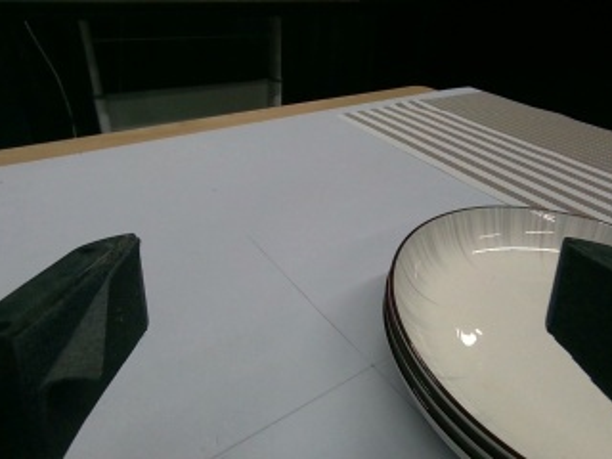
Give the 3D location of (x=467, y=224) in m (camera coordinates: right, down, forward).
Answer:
(0.099, -0.003, 0.254)

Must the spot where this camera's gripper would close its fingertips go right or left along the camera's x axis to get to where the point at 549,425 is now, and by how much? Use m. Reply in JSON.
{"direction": "right", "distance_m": 0.098}

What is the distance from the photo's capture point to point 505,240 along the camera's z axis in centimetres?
25.9

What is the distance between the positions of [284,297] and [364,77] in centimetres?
140.4

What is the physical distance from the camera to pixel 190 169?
1.268 ft

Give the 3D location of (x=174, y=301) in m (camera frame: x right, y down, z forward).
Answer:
(-0.077, 0.043, 0.244)

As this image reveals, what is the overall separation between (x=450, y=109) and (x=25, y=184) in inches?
19.86

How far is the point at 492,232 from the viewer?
0.258 m

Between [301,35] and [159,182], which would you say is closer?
[159,182]

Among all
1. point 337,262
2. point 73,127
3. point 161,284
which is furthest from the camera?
point 73,127

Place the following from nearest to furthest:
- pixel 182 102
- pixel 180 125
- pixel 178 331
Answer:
pixel 178 331 < pixel 180 125 < pixel 182 102

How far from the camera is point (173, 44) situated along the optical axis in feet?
5.082

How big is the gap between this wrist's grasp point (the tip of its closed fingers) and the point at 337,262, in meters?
0.171

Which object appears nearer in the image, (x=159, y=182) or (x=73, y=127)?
(x=159, y=182)

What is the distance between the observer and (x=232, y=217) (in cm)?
32.3

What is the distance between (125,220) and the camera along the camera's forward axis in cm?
31.1

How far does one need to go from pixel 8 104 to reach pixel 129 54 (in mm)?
436

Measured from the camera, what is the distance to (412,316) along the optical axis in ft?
0.684

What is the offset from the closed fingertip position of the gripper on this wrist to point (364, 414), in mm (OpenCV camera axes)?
(17, 79, 79)

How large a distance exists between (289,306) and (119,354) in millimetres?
172

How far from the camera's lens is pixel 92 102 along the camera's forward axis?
4.972 feet

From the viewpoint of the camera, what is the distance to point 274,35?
169.4cm

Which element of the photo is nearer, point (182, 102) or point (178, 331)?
point (178, 331)

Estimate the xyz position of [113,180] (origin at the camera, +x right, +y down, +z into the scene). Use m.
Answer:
(-0.169, -0.043, 0.363)

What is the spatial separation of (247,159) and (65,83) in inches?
54.16

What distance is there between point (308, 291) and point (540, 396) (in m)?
0.133

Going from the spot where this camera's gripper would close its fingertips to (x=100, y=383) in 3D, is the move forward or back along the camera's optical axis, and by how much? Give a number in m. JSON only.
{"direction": "back", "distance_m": 0.040}
